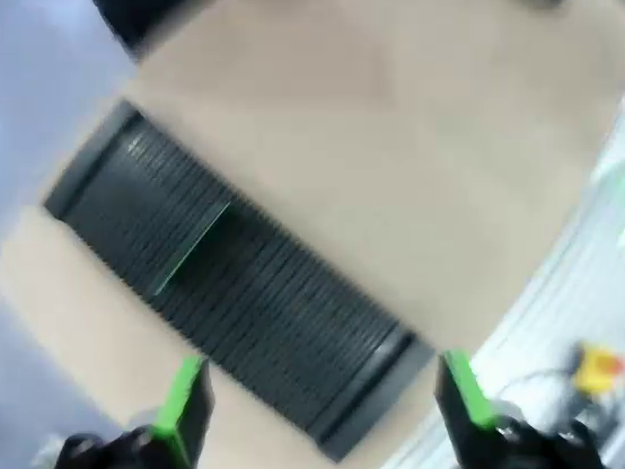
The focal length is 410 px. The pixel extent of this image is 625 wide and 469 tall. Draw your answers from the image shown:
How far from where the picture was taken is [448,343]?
1.549 feet

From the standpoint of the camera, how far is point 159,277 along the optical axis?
454 mm

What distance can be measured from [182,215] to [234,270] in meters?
0.09

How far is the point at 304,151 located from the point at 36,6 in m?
1.88

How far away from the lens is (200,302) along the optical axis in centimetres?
45.4

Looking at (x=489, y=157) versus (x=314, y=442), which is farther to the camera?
(x=489, y=157)

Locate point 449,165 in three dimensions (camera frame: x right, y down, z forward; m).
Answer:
(0.174, -0.089, 0.497)

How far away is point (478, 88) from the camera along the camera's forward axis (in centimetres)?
51.2

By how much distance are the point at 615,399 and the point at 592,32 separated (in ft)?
2.28

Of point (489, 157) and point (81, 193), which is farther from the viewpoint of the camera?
point (489, 157)

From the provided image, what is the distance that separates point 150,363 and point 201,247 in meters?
0.16

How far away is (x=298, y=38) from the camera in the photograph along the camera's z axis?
513 mm

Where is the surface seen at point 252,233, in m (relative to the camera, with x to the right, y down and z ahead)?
(-0.068, -0.001, 0.460)

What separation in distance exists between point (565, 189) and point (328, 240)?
0.34m

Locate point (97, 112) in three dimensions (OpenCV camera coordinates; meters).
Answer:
(-0.298, -0.170, 0.496)

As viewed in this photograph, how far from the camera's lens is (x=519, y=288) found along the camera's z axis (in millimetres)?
480

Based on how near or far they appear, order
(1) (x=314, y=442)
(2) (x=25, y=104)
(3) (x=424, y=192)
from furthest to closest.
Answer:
1. (2) (x=25, y=104)
2. (3) (x=424, y=192)
3. (1) (x=314, y=442)

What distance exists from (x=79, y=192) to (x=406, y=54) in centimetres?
46.4

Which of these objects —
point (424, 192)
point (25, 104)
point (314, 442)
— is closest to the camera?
point (314, 442)

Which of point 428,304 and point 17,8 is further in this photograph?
point 17,8

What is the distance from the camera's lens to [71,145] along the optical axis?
1.606ft

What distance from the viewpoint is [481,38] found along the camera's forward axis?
522 mm

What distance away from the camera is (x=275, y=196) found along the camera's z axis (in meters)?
0.49
